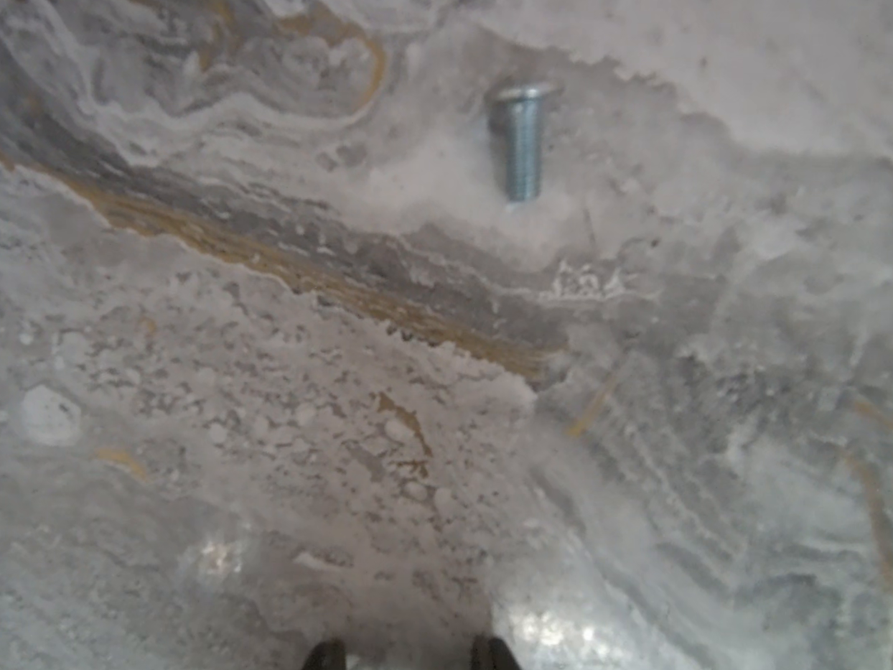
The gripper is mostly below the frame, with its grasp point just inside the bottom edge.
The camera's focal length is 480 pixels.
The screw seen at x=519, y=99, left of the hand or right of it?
Right.
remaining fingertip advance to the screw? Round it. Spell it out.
Two centimetres.
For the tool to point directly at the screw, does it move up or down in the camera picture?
Up.
